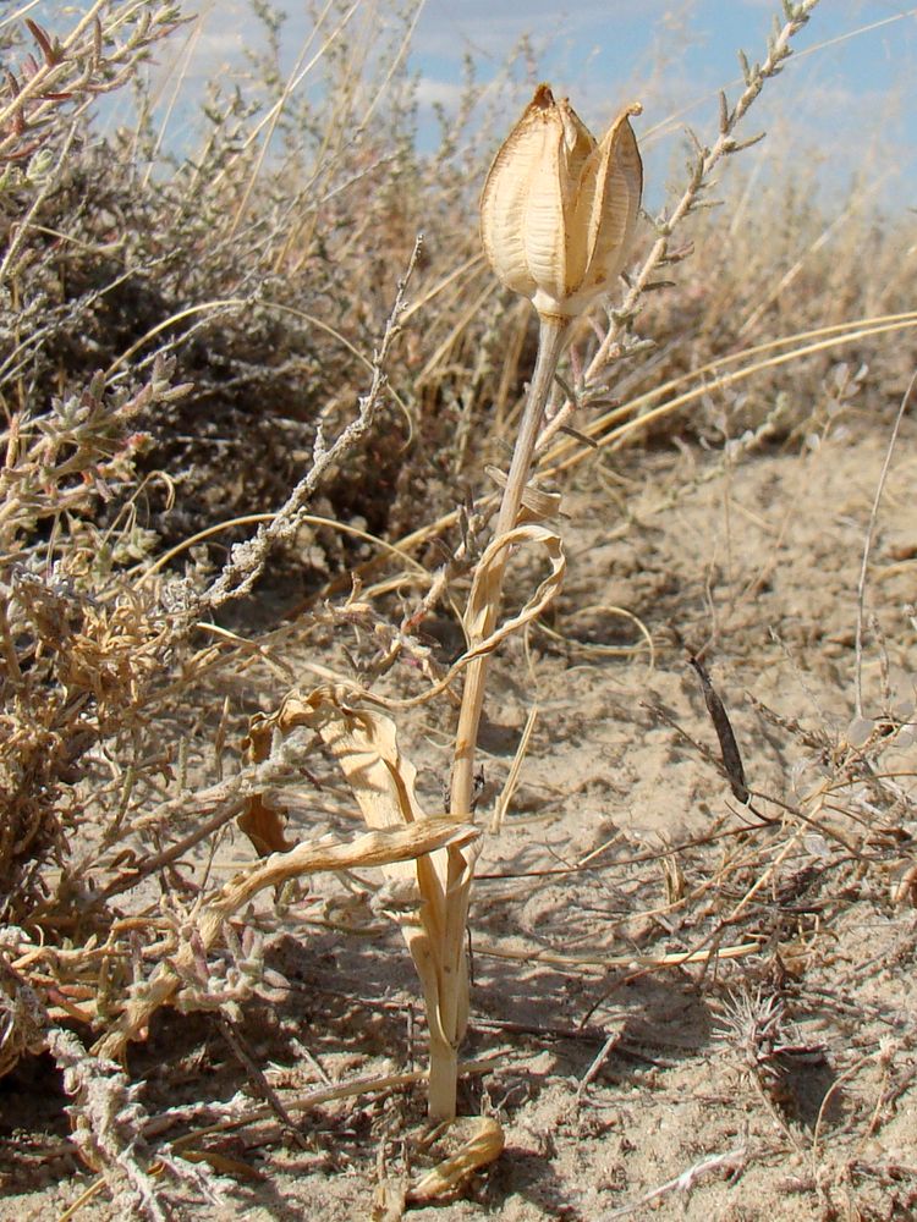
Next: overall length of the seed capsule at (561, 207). 0.038 m.
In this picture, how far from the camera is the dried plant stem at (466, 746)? 0.356 m.
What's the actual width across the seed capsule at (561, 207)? 0.027 m.
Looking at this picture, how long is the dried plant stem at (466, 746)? 0.154 m.
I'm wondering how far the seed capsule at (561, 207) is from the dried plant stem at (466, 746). 0.103 m.
